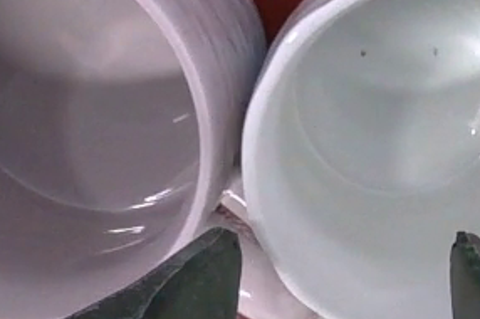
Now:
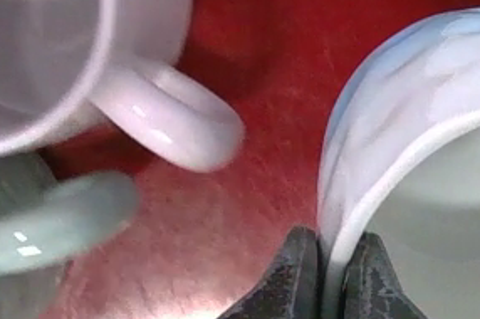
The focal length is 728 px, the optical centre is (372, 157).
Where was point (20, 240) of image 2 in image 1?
out of view
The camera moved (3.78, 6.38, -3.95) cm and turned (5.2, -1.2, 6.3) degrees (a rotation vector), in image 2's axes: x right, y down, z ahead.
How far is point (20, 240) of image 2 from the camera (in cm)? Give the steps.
In image 1: out of view, so can't triangulate
Depth ~ 21.5 cm
